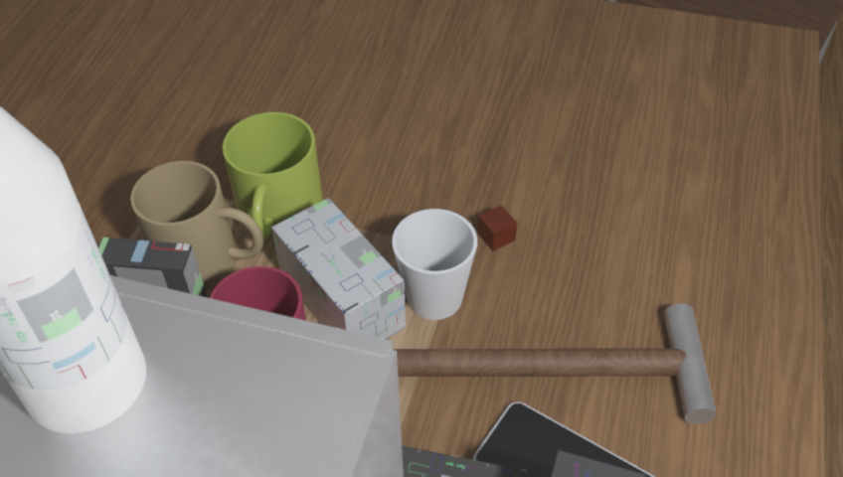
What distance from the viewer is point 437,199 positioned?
992 mm

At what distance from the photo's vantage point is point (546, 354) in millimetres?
834

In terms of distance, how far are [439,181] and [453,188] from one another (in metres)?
0.02

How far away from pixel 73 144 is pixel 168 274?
0.31 m

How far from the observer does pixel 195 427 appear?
1.484 ft

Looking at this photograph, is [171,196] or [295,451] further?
[171,196]

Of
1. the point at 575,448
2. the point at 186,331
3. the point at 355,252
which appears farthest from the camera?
the point at 355,252

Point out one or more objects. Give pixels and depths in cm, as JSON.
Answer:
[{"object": "box", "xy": [340, 272], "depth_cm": 83.4}, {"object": "cup", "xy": [434, 251], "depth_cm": 90.0}]

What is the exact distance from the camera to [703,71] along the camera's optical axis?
1122 mm

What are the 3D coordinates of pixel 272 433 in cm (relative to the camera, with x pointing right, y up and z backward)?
(-7.1, -9.3, -45.0)

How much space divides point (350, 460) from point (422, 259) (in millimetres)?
472

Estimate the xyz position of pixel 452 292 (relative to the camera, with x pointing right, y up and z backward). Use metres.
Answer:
(0.029, -0.049, -0.855)

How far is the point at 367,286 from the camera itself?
0.82m

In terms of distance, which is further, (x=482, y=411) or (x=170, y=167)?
(x=170, y=167)

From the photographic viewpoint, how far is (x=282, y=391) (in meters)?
0.47

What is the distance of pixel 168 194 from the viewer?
91.2 cm

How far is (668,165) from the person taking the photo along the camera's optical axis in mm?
1021

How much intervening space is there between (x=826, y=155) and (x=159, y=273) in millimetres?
1858
